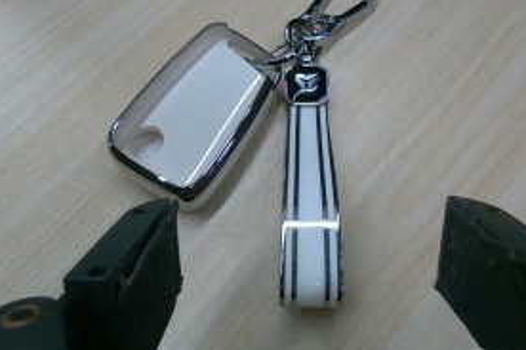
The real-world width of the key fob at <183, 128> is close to 0.040 metres.
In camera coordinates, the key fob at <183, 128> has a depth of 0.141 metres.
